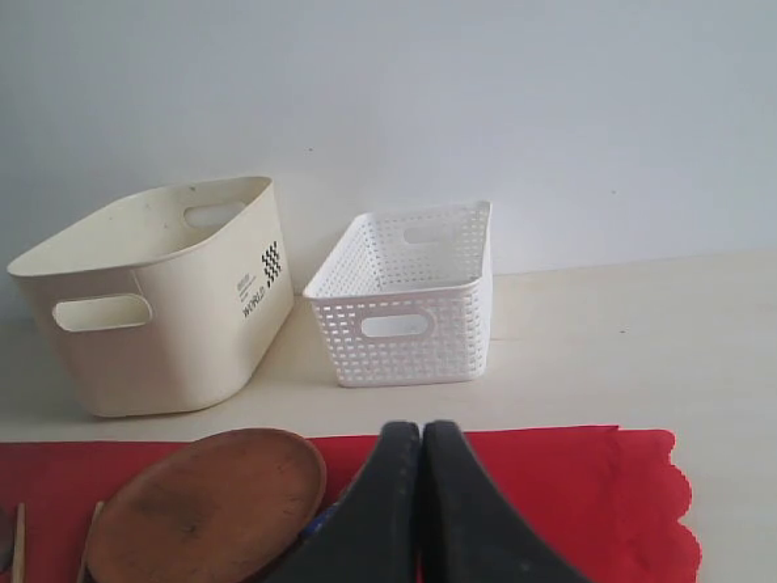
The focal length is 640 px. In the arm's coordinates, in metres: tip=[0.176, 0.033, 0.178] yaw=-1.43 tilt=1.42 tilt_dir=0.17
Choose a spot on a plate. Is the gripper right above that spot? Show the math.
Plate: pixel (211, 512)
Going straight down, the gripper lands: below the picture
Gap right in the picture ~ -0.172 m
Gap up in the picture ~ 0.207 m
Picture right, in the arm's axes = (cos(yaw), sin(yaw)) = (cos(-1.43), sin(-1.43)) = (0.140, -0.990)
Picture up, in the arm's axes = (-sin(yaw), cos(yaw)) = (0.990, 0.140)
Move = gap right * picture right + gap up * picture up = -0.172 * (0.140, -0.990) + 0.207 * (0.990, 0.140) = (0.181, 0.199) m
Goal = tip + move = (0.176, 0.033) + (0.181, 0.199) = (0.357, 0.232) m
Length of the move = sqrt(0.181**2 + 0.199**2) = 0.269 m
Lined up (within 0.02 m)? 0.269 >= 0.02, so no
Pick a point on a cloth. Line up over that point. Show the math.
Cloth: pixel (590, 498)
Going straight down, the gripper lands: below the picture
Gap right in the picture ~ 0.064 m
Gap up in the picture ~ 0.180 m
Picture right, in the arm's axes = (cos(yaw), sin(yaw)) = (cos(-1.43), sin(-1.43)) = (0.140, -0.990)
Picture up, in the arm's axes = (-sin(yaw), cos(yaw)) = (0.990, 0.140)
Move = gap right * picture right + gap up * picture up = 0.064 * (0.140, -0.990) + 0.180 * (0.990, 0.140) = (0.187, -0.038) m
Goal = tip + move = (0.176, 0.033) + (0.187, -0.038) = (0.363, -0.005) m
Length of the move = sqrt(0.187**2 + (-0.038)**2) = 0.191 m
Already lined up (within 0.02 m)? 0.191 >= 0.02, so no
